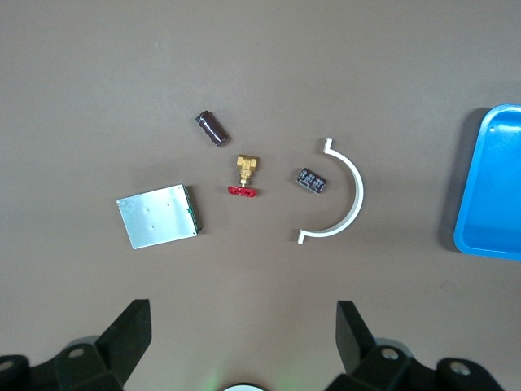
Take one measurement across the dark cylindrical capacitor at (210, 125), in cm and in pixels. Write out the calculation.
Physical span: about 6.3 cm
Edges: (201, 114), (224, 142)
Span in pixels = sqrt((224 - 201)^2 + (142 - 114)^2) = 36 px
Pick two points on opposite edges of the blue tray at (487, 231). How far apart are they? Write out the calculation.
Physical span: about 24.8 cm
Edges: (487, 114), (487, 256)
Span in pixels = 256 - 114 = 142 px
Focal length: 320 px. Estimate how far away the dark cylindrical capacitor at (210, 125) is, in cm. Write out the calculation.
Depth = focal length * physical span / span in pixels = 320 * 6.3 / 36 = 56.0 cm
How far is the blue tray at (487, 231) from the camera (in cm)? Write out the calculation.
Depth = focal length * physical span / span in pixels = 320 * 24.8 / 142 = 55.9 cm
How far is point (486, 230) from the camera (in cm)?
58.5
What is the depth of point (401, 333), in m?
0.64
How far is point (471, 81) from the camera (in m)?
0.54
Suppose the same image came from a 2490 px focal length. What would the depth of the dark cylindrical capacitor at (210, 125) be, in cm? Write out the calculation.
Depth = focal length * physical span / span in pixels = 2490 * 6.3 / 36 = 435.8 cm
